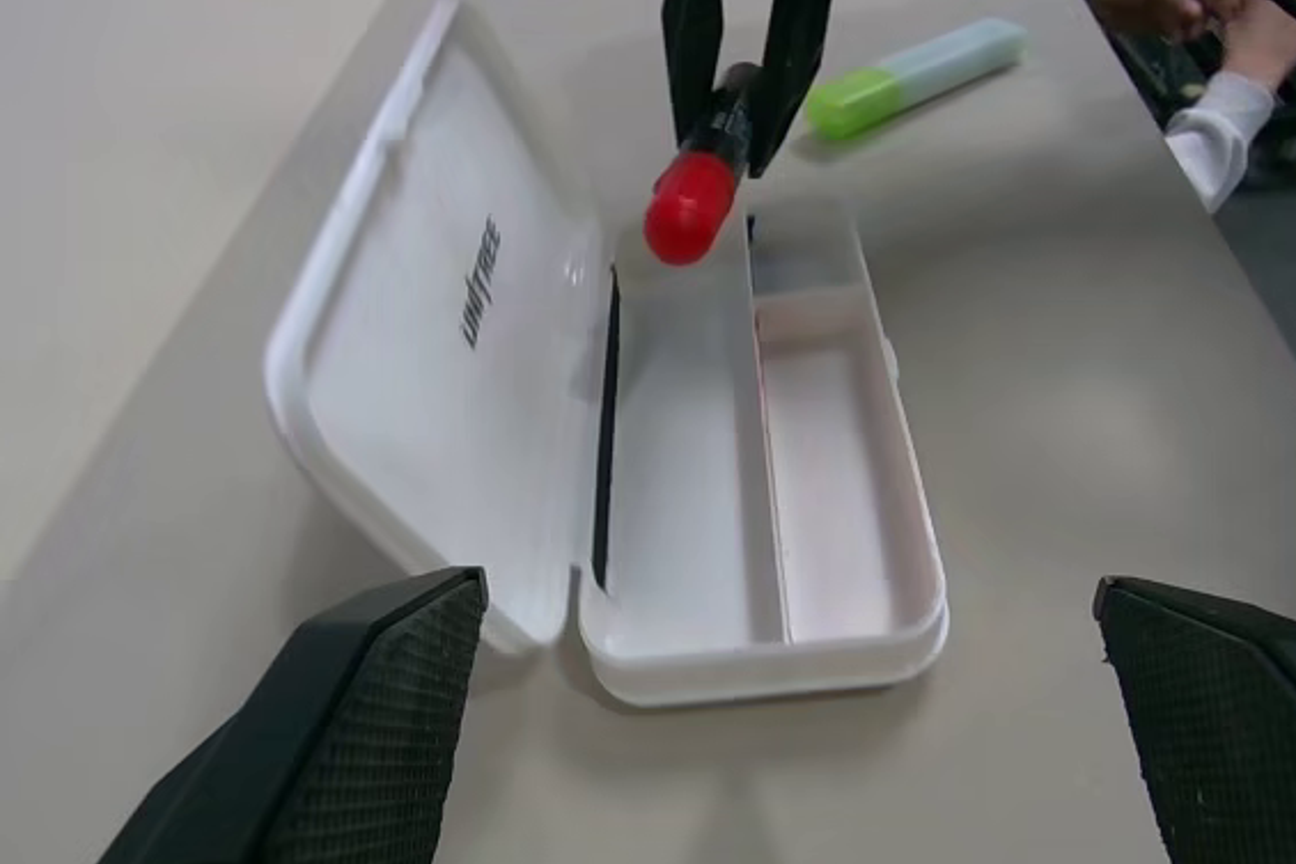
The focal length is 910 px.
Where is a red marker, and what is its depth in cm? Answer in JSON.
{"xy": [696, 189], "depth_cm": 21.3}
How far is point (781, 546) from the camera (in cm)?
23.4
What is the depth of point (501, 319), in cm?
22.2
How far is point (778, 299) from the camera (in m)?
0.288
